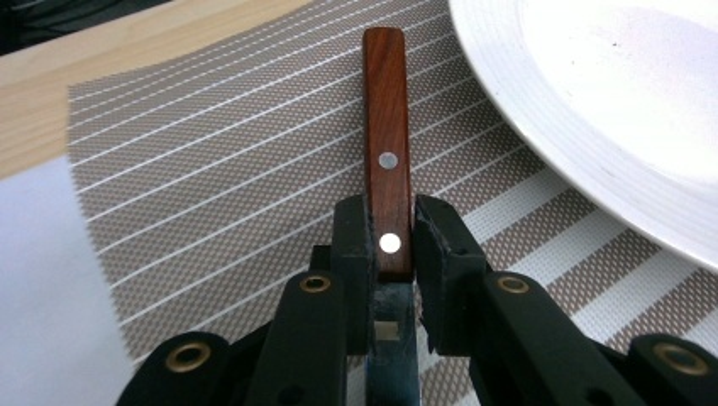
(1) distance from camera to the spot at (557, 119)?
(A) 6.0 cm (B) 1.8 cm (C) 3.3 cm (D) 11.0 cm
Solution: D
(2) Can you see whether the spot at (122, 98) or the spot at (530, 78) is farther from the camera?
(A) the spot at (530, 78) (B) the spot at (122, 98)
Solution: B
(3) Tell me the distance between the camera and the spot at (149, 51).
(A) 138.6 cm (B) 70.7 cm (C) 36.1 cm (D) 18.4 cm
Solution: D
(4) Next, the distance between the spot at (114, 254) and the spot at (557, 119).
(A) 7.0 cm (B) 3.3 cm (C) 14.8 cm
Solution: C
(5) Report the depth value at the spot at (114, 254).
(A) 12.1 cm (B) 6.0 cm
Solution: A
(6) How far apart, point to point, are the spot at (209, 308) and the spot at (530, 78)?
(A) 26.6 cm (B) 12.6 cm (C) 18.3 cm (D) 38.7 cm
Solution: B
